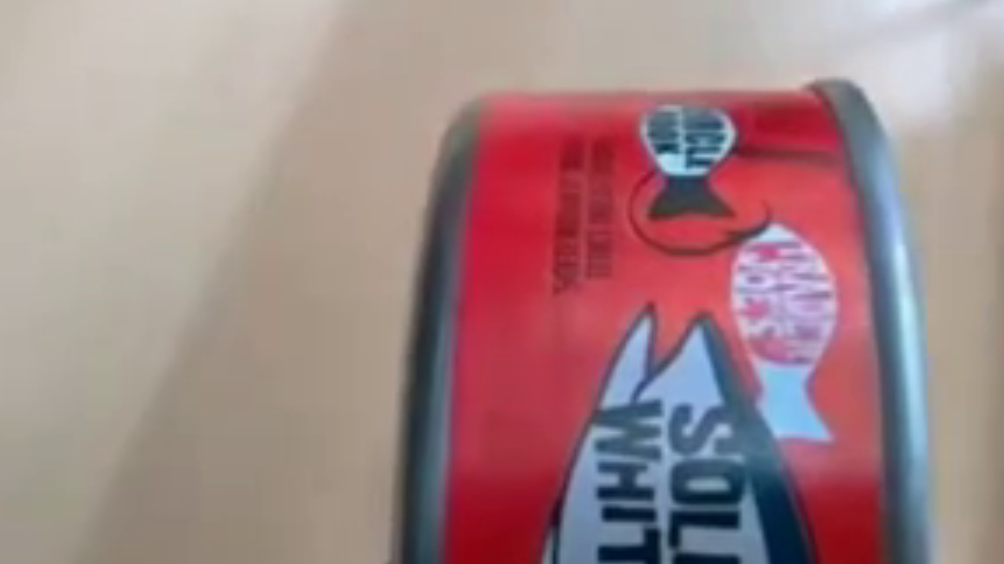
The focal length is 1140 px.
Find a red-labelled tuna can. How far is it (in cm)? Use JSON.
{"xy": [662, 534], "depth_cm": 7.0}
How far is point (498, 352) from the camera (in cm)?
7.4
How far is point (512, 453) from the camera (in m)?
0.072
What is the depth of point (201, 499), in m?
0.174
